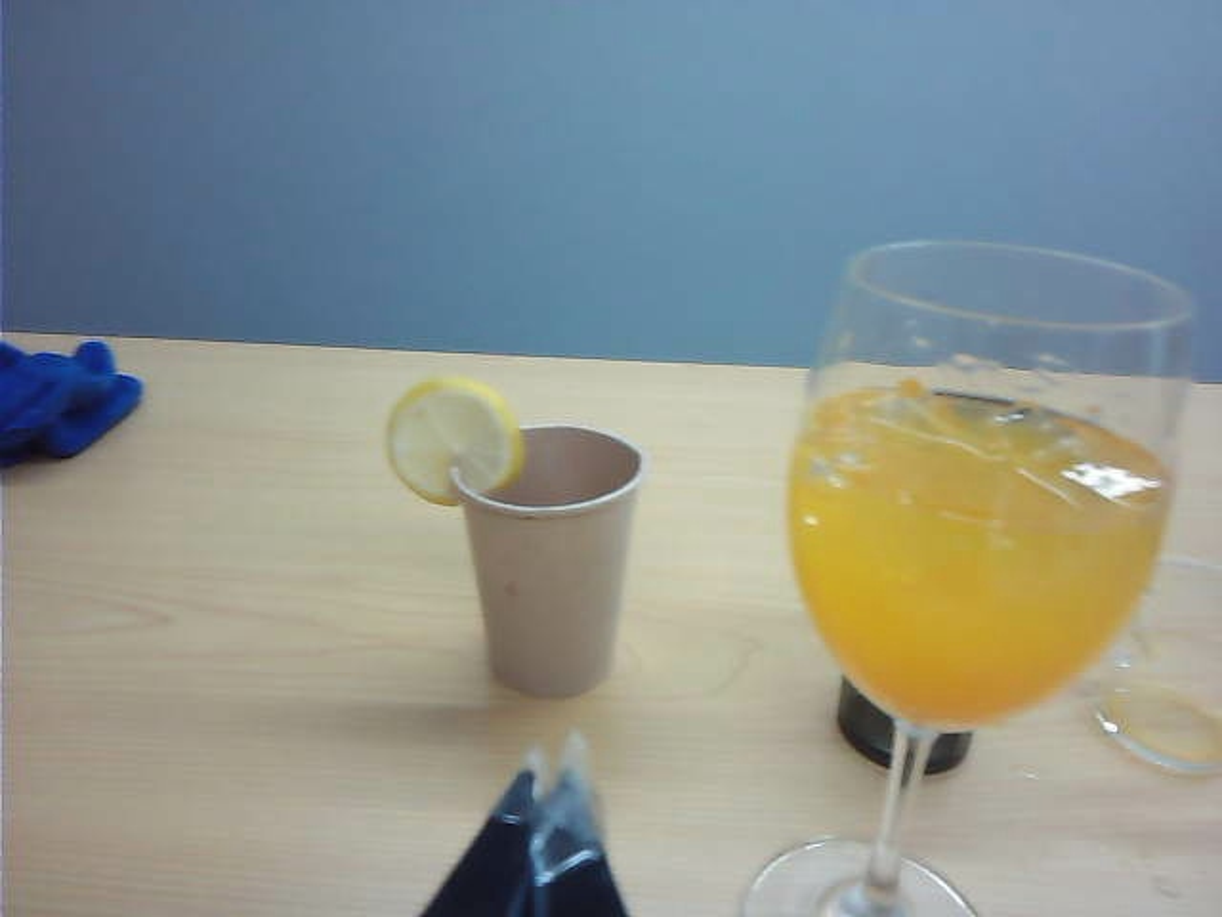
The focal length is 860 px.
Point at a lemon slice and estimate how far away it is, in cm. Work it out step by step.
Location: (455, 436)
Edges: (388, 461), (515, 414)
Size in the image = √((515 - 388)² + (461 - 414)²) = 135 px
Actual size ≈ 5.4 cm
Distance = focal length × actual size / size in the image = 860 × 5.4 / 135 = 34.4 cm
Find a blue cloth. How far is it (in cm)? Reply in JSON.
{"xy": [58, 396], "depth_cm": 51.3}
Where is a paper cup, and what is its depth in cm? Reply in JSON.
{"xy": [556, 558], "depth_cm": 31.3}
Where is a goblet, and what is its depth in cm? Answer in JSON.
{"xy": [978, 554], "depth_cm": 16.1}
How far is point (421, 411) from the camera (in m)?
0.331
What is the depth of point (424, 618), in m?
0.397
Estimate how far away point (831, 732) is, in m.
0.339
